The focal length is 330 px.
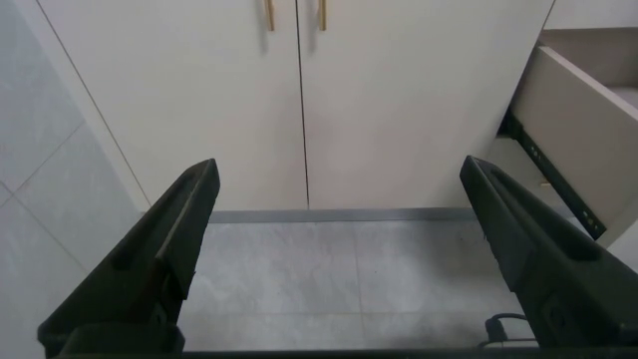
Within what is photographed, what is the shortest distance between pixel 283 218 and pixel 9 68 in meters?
0.686

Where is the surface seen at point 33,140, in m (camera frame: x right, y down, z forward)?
(-0.477, -0.068, 0.529)

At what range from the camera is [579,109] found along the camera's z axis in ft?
1.659

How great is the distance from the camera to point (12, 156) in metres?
0.492

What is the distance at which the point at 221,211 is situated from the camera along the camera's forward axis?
961 mm

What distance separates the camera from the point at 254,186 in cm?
81.5

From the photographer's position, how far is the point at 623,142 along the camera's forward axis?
435 mm

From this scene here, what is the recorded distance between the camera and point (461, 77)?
620mm

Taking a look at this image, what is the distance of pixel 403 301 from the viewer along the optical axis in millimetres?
818

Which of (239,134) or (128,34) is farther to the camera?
(239,134)

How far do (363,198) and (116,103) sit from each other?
601mm

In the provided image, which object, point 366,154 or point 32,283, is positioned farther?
point 366,154

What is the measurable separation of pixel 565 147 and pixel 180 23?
2.228 feet

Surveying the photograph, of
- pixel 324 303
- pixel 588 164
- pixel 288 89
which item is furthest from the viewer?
pixel 324 303

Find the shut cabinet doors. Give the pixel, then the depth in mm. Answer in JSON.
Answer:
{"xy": [298, 100], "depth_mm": 647}

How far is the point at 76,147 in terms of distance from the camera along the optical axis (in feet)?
2.054

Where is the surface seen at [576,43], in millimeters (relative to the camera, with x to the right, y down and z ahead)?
(515, -277, 643)

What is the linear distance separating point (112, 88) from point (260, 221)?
0.533m
